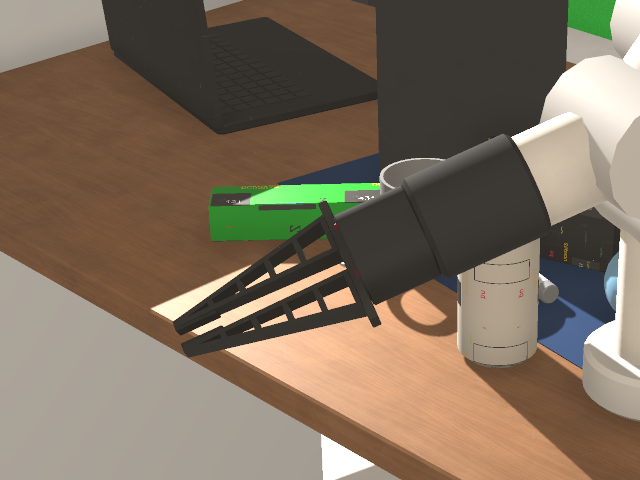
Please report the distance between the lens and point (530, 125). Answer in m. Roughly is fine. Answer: 1.4
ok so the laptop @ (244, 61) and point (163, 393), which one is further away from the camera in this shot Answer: point (163, 393)
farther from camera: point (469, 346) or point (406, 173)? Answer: point (406, 173)
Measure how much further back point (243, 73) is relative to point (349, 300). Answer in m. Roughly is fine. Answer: 0.5
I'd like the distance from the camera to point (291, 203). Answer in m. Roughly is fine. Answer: 1.4
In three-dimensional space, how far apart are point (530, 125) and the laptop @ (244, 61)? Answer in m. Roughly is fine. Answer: 0.5
